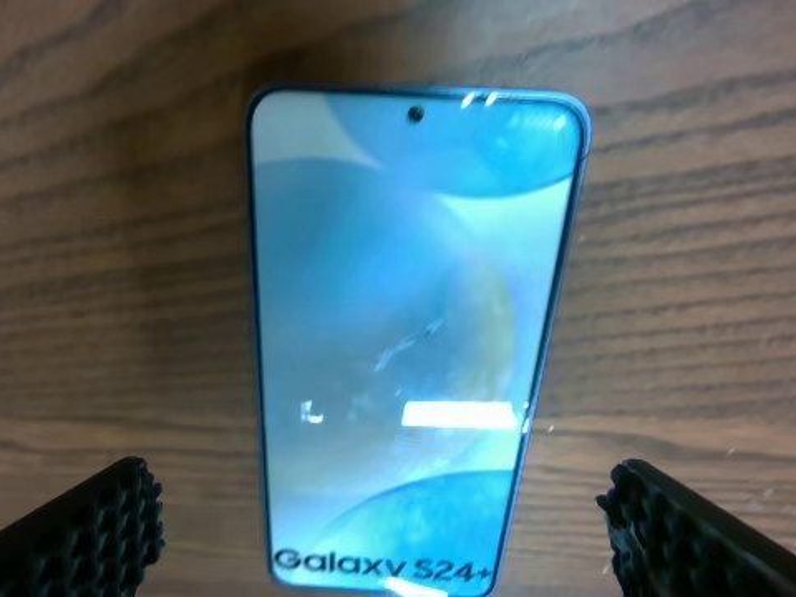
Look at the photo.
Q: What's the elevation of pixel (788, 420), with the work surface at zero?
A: 0.0 centimetres
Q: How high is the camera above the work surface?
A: 13.3 centimetres
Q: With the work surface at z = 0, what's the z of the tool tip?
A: 6.0 centimetres
